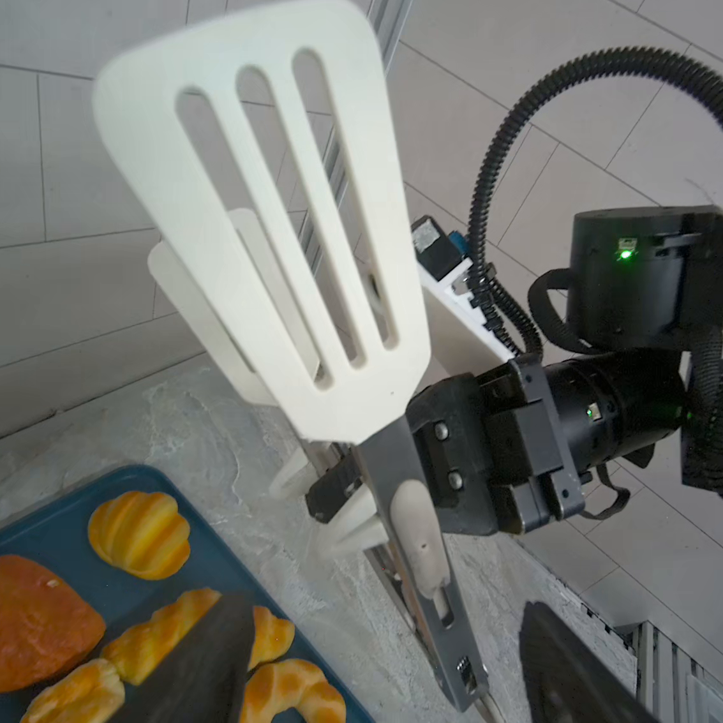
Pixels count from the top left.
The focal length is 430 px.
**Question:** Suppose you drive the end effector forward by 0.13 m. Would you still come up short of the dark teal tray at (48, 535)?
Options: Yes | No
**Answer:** Yes

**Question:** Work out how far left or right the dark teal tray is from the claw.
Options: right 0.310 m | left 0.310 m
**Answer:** left 0.310 m

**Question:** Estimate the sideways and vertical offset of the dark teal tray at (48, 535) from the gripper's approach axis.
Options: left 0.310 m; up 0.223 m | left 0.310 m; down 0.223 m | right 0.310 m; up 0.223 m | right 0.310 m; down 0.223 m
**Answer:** left 0.310 m; down 0.223 m

